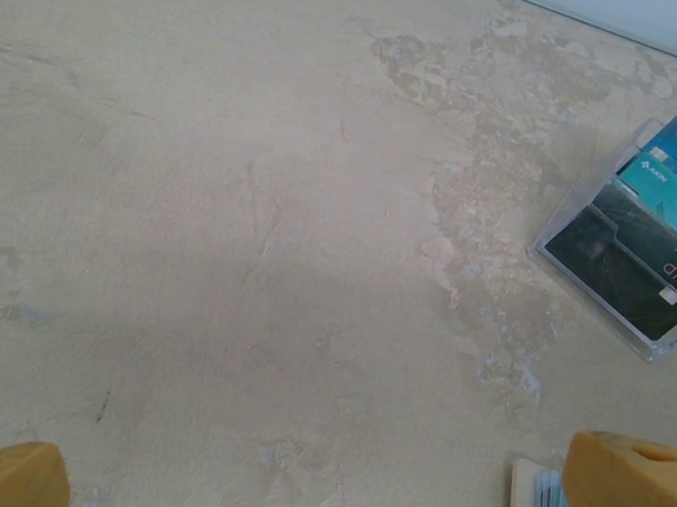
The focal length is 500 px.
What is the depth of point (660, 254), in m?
0.31
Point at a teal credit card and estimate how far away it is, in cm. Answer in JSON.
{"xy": [655, 185], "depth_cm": 32.2}
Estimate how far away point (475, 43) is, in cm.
43.7
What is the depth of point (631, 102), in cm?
47.3
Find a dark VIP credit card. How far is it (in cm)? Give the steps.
Position in the image: (615, 247)
Endpoints: (605, 299), (667, 227)
Size in pixels = √((667 − 605)² + (299 − 227)²) = 95 px
Actual size ≈ 5.6 cm
Distance from the camera = focal length × actual size / size in pixels = 500 × 5.6 / 95 = 29.5 cm
